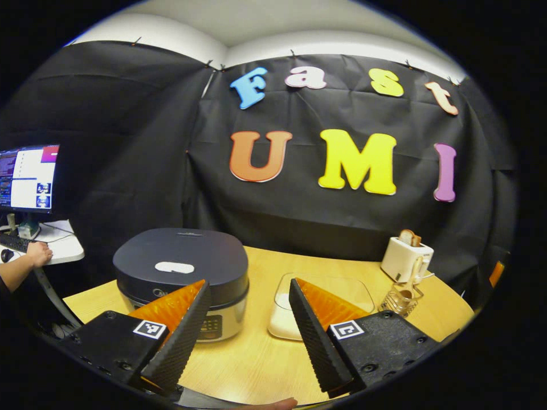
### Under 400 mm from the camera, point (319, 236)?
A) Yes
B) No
B) No

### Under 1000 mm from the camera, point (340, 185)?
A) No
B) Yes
B) Yes

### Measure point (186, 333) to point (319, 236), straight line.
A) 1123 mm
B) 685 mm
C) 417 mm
B) 685 mm

